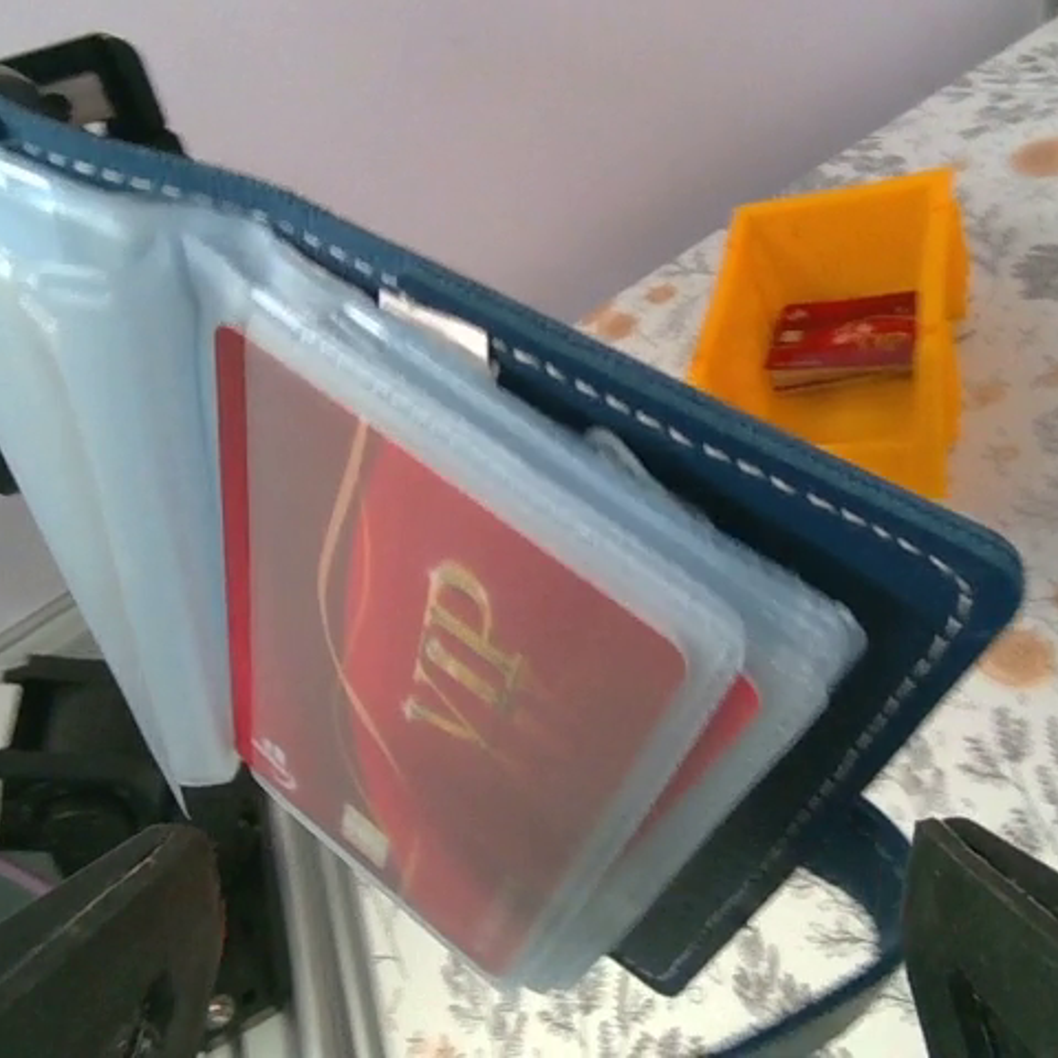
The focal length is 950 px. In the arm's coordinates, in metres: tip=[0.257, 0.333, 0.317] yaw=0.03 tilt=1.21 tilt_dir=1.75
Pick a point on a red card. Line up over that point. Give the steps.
Red card: pixel (452, 682)
Where the gripper would land: (685, 982)
Gap right in the image ≈ -0.007 m
Gap up in the image ≈ 0.017 m
Image right, in the arm's axes = (cos(yaw), sin(yaw)) = (cos(0.03), sin(0.03)) = (1.000, 0.030)
Image up, in the arm's axes = (-sin(yaw), cos(yaw)) = (-0.030, 1.000)
Move = gap right × image right + gap up × image up = -0.007 × (1.000, 0.030) + 0.017 × (-0.030, 1.000) = (-0.008, 0.017) m
Target = tip + move = (0.257, 0.333) + (-0.008, 0.017) = (0.249, 0.350) m
Distance to move = √((-0.008)² + 0.017²) = 0.019 m
Lined up to begin with (within 0.02 m)? 0.019 < 0.02, so yes
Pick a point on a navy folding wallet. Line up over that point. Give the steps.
Navy folding wallet: pixel (880, 549)
Where the gripper would land: (685, 982)
Gap right in the image ≈ 0.037 m
Gap up in the image ≈ 0.015 m
Image right, in the arm's axes = (cos(yaw), sin(yaw)) = (cos(0.03), sin(0.03)) = (1.000, 0.030)
Image up, in the arm's axes = (-sin(yaw), cos(yaw)) = (-0.030, 1.000)
Move = gap right × image right + gap up × image up = 0.037 × (1.000, 0.030) + 0.015 × (-0.030, 1.000) = (0.037, 0.016) m
Target = tip + move = (0.257, 0.333) + (0.037, 0.016) = (0.294, 0.349) m
Distance to move = √(0.037² + 0.016²) = 0.040 m
Lined up to begin with (within 0.02 m)? 0.040 ≥ 0.02, so no
